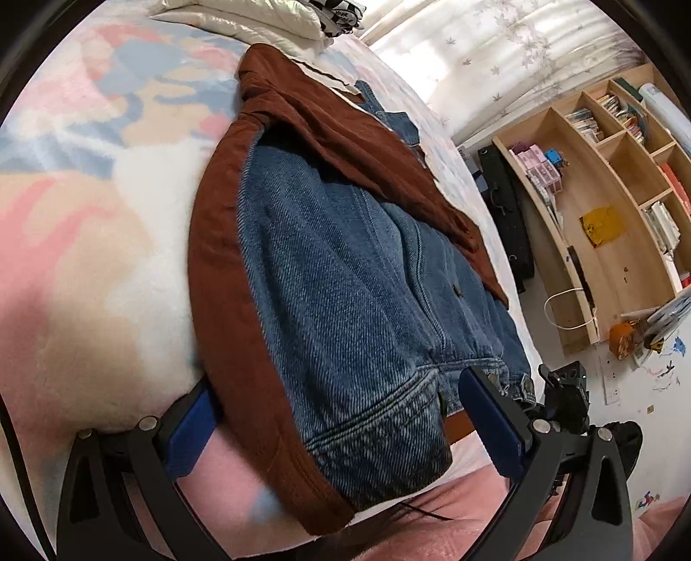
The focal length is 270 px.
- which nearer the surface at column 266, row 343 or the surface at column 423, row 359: The surface at column 266, row 343
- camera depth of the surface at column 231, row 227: 10.3 cm
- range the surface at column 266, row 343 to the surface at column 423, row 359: 10.7 cm
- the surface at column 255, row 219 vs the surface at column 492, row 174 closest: The surface at column 255, row 219
